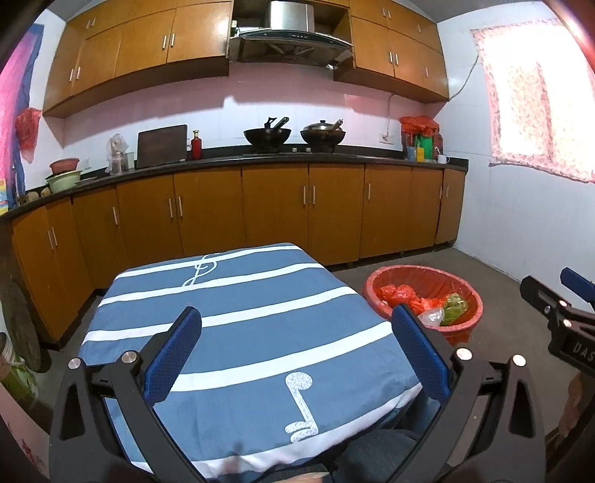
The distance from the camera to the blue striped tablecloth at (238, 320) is 37 cm.
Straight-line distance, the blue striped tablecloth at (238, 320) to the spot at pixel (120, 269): 125 cm.
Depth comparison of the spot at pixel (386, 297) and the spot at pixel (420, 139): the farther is the spot at pixel (420, 139).
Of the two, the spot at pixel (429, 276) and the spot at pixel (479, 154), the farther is the spot at pixel (479, 154).
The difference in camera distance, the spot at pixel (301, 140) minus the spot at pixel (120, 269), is 60 cm.
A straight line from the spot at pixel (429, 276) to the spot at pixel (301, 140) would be 153 cm long.
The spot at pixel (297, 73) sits 151 cm from the camera.
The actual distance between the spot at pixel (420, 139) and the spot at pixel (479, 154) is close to 60 cm.
